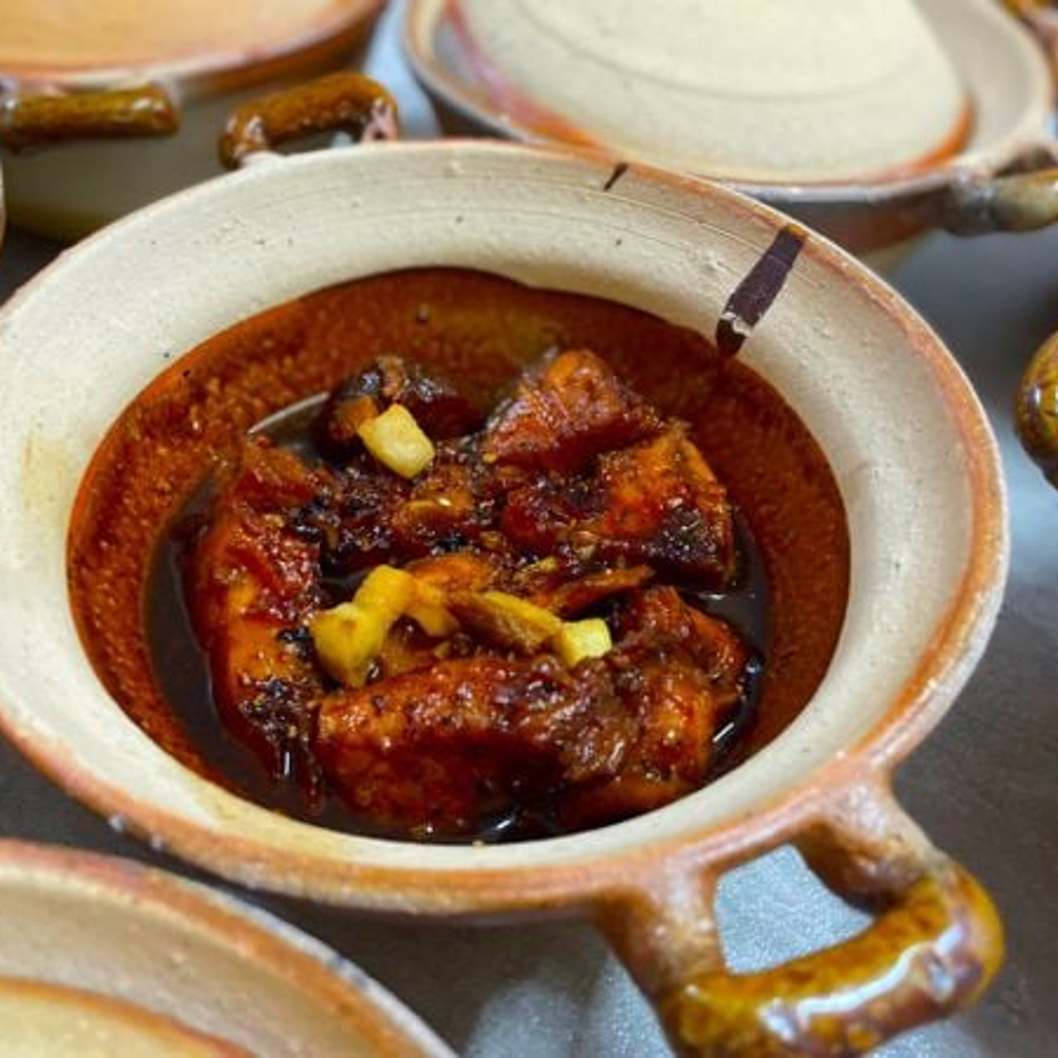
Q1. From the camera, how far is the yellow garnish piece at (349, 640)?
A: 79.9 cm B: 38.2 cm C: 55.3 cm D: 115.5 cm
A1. B: 38.2 cm

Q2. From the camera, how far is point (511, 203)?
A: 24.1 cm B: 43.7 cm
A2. B: 43.7 cm

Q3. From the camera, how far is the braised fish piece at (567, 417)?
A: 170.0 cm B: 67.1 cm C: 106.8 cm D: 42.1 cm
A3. D: 42.1 cm

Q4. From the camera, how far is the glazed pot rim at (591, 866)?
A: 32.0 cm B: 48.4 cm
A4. A: 32.0 cm

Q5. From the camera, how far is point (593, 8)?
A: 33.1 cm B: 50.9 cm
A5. B: 50.9 cm

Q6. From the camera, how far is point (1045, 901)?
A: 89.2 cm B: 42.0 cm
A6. B: 42.0 cm

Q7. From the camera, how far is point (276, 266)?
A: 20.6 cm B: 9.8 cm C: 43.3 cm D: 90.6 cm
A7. C: 43.3 cm

